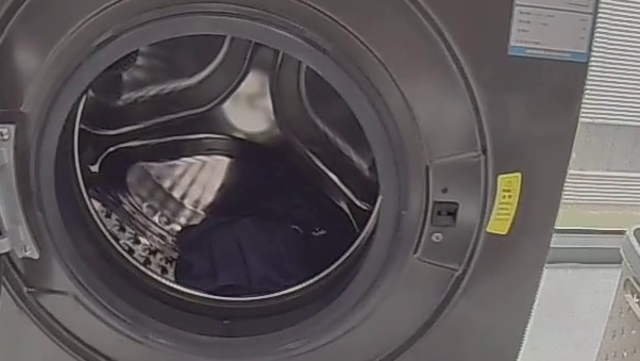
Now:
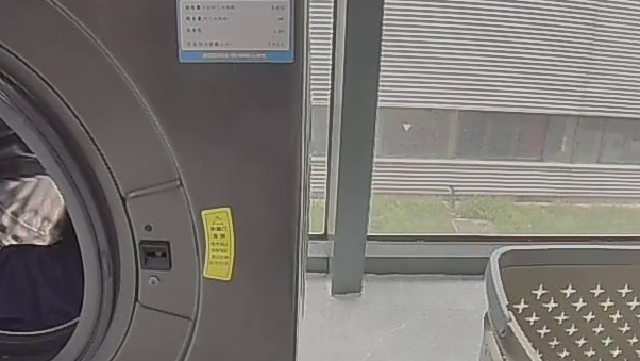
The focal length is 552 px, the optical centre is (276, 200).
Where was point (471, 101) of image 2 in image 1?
hidden
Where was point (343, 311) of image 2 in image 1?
hidden
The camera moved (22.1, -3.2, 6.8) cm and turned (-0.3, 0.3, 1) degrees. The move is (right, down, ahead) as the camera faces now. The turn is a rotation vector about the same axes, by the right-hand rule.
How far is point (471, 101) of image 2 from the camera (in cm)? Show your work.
Match in image 1: hidden, so can't triangulate
Depth by eye ≈ 112.3 cm
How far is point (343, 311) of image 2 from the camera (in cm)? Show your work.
Match in image 1: hidden, so can't triangulate
Depth by eye ≈ 109.4 cm
